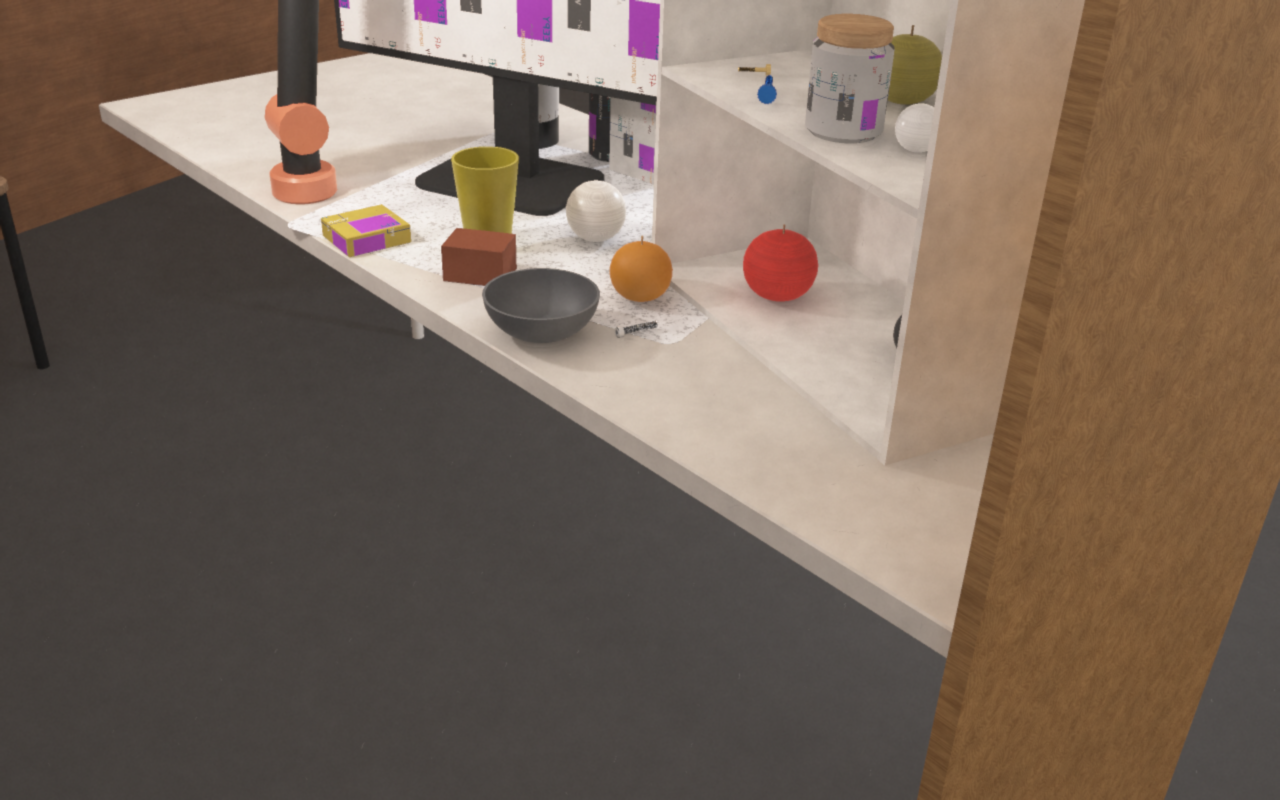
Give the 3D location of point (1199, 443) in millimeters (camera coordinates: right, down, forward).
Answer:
(485, 38, 1064)

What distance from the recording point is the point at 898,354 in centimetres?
105.2

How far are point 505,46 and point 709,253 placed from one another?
0.395 m

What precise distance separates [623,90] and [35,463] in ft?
5.504

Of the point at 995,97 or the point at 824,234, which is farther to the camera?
the point at 824,234

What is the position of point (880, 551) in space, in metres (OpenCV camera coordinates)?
(0.196, 0.123, 0.999)

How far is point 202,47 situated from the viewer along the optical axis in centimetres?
388.1

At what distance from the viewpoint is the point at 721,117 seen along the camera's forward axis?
1382 millimetres

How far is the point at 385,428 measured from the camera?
2.695m

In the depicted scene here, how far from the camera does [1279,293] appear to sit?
1.048 metres

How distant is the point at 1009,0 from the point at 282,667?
161.6 centimetres

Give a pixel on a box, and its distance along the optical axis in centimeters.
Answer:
[366,230], 146.2 centimeters

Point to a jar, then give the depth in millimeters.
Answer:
(850,78), 1084 millimeters

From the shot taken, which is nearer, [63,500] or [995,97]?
[995,97]

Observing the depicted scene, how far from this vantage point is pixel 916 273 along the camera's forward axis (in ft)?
3.308

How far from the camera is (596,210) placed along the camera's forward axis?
1464 mm

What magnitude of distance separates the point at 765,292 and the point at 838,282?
12.0cm

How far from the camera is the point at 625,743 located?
1.930 m

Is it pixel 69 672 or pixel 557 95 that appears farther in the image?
pixel 69 672
